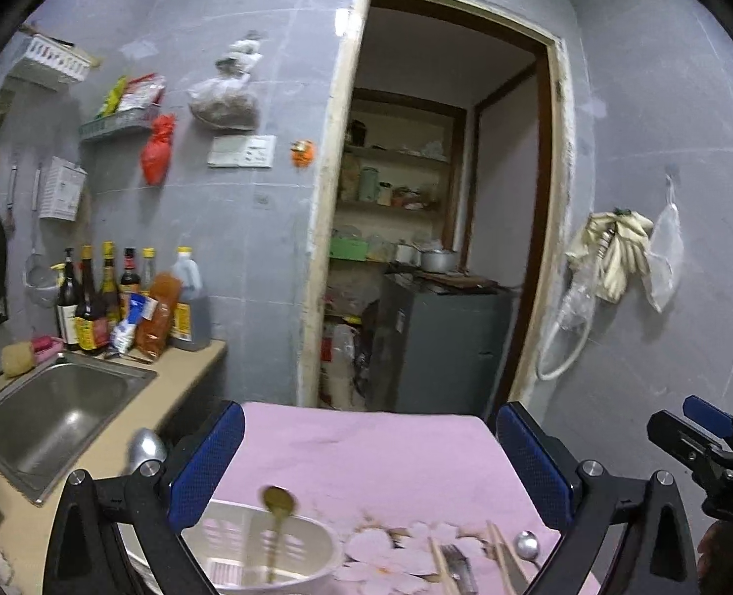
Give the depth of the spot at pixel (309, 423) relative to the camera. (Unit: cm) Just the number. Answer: 47.9
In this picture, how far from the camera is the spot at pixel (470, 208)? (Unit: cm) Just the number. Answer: 184.7
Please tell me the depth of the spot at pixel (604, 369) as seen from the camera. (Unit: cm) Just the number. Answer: 67.2
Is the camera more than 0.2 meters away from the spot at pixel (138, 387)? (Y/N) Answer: Y
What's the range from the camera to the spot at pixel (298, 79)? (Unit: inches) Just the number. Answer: 25.3
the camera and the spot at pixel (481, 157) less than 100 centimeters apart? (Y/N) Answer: N
